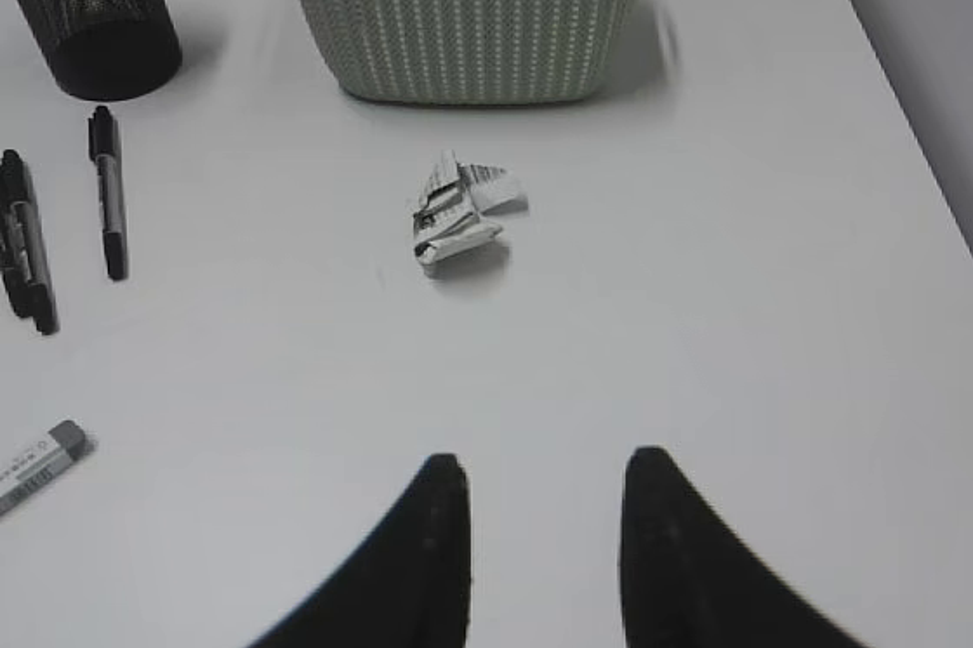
- the basket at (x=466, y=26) approach depth from the fingertips: 15.6 inches
- the basket L/R of the fingertips: left
- the paper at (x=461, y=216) depth value: 17.0 inches
- sideways offset of the paper from fingertips: left 1.6 inches
